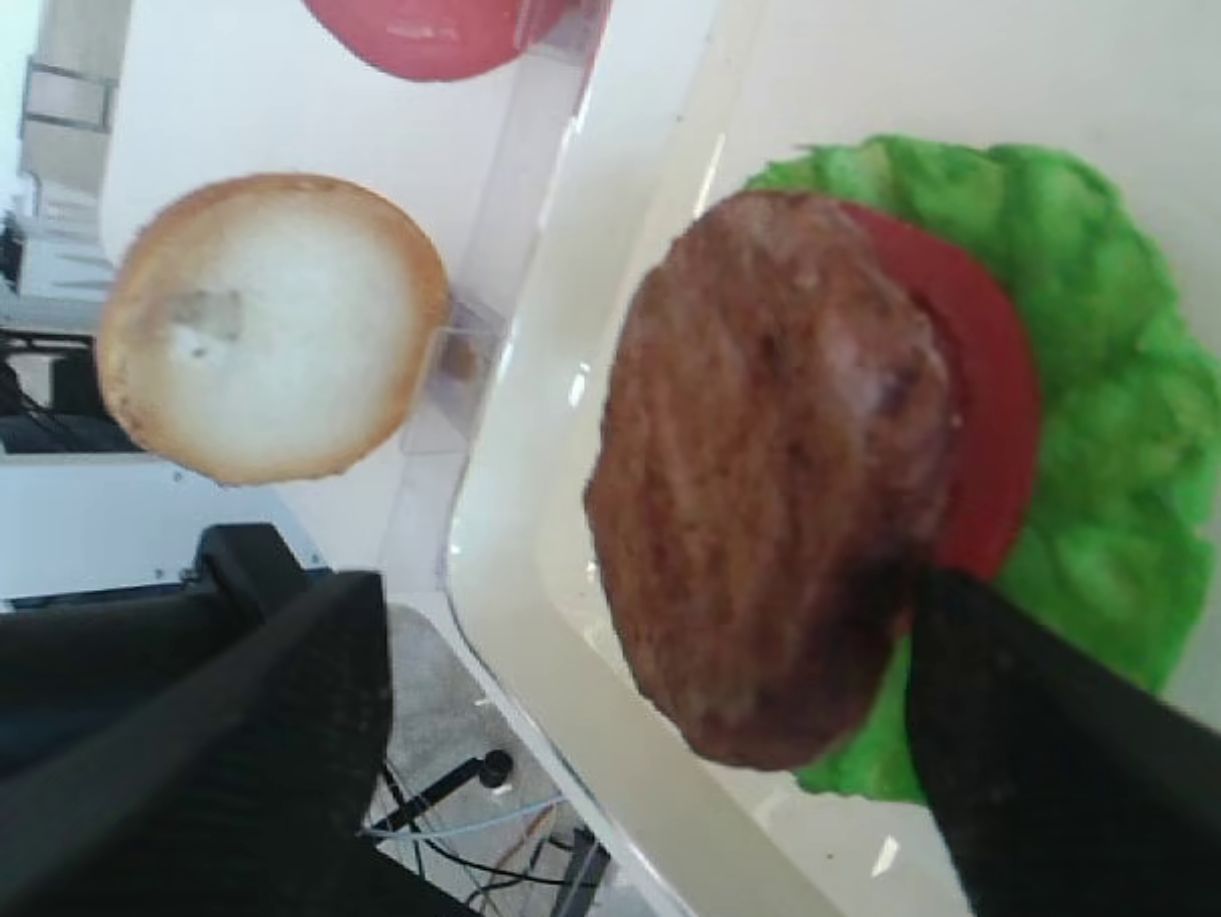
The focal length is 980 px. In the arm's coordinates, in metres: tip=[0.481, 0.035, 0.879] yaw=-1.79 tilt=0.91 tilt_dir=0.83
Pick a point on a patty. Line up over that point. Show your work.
Patty: pixel (776, 466)
Going straight down, the gripper lands at: (724, 620)
Error right in the image ≈ 0.009 m
Error up in the image ≈ 0.020 m
Image right, in the arm's axes = (cos(yaw), sin(yaw)) = (cos(-1.79), sin(-1.79)) = (-0.217, -0.976)
Image up, in the arm's axes = (-sin(yaw), cos(yaw)) = (0.976, -0.217)
Move = error right × image right + error up × image up = 0.009 × (-0.217, -0.976) + 0.020 × (0.976, -0.217) = (0.018, -0.013) m
New position = tip + move = (0.481, 0.035) + (0.018, -0.013) = (0.499, 0.022) m
Distance to move = √(0.018² + (-0.013)²) = 0.022 m
Lined up before the move (within 0.02 m)? 0.022 ≥ 0.02, so no
